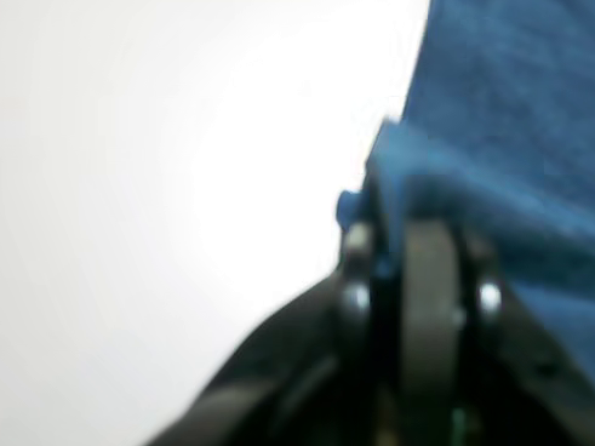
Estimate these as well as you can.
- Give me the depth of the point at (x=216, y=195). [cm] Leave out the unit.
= 22.0
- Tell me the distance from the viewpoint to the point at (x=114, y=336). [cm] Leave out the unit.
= 20.2
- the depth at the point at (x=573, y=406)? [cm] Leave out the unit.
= 7.2
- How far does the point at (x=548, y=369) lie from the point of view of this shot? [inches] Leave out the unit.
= 3.2
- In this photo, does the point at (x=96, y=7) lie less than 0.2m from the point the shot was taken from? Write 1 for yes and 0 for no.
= 0
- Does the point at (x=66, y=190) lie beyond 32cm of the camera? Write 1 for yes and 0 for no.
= 0
